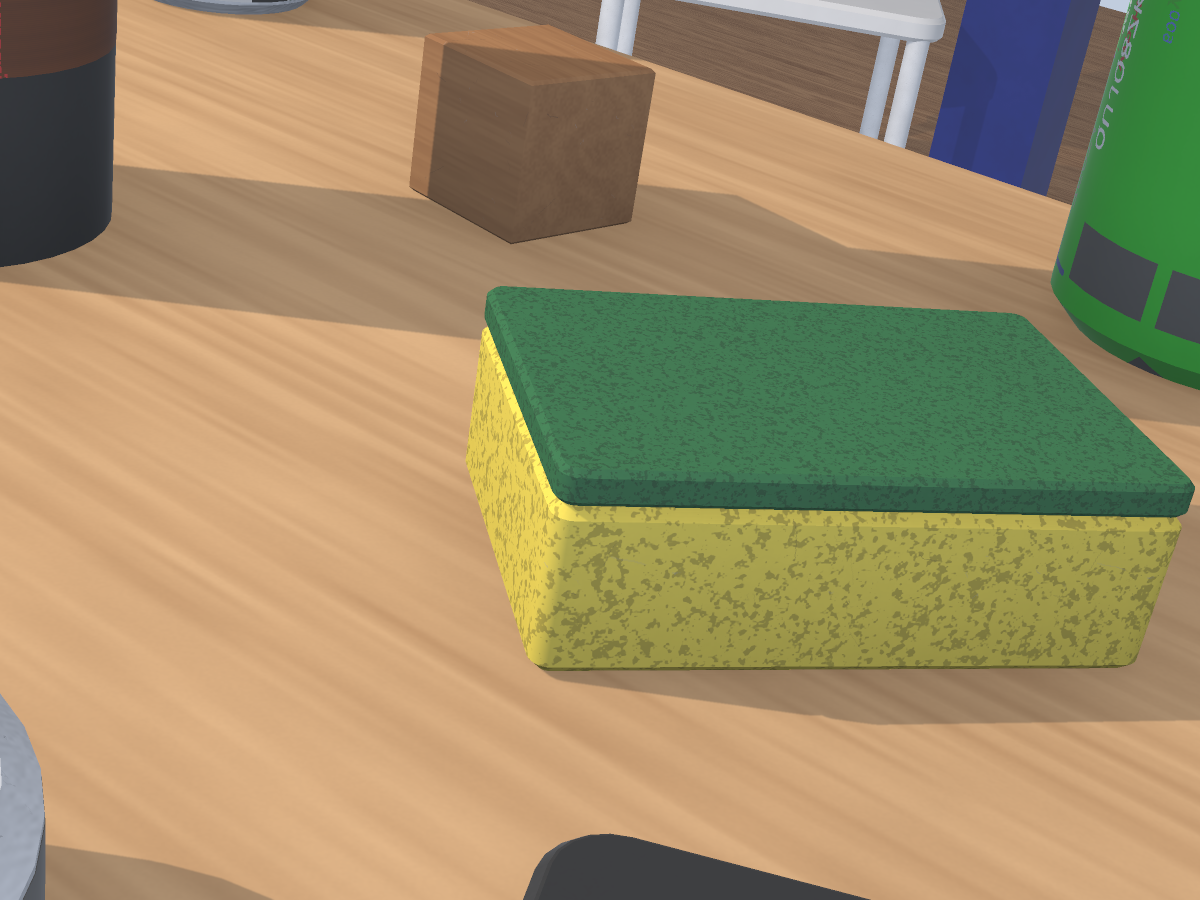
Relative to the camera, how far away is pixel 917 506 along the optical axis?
262 millimetres

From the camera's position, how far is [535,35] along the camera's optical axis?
0.437 m

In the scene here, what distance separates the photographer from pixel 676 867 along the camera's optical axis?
217mm

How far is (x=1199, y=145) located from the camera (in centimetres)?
37.9

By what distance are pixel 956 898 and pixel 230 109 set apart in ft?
1.061

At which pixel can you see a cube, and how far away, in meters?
(529, 131), 0.406 meters

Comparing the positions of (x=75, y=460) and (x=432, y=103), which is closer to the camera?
(x=75, y=460)

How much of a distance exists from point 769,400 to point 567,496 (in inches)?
1.76

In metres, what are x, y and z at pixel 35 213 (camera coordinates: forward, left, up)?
(0.364, 0.117, 0.049)

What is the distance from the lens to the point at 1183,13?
0.378 m

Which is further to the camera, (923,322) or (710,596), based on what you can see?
(923,322)

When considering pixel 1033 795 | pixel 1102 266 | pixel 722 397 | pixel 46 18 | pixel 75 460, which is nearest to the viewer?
pixel 1033 795

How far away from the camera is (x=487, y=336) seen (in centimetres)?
30.1

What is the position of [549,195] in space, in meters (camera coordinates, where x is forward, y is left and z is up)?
(0.419, 0.012, 0.061)

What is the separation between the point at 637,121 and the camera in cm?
42.9

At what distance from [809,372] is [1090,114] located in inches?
143.64

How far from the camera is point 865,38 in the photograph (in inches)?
159.09

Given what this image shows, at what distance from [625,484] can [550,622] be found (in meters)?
0.025
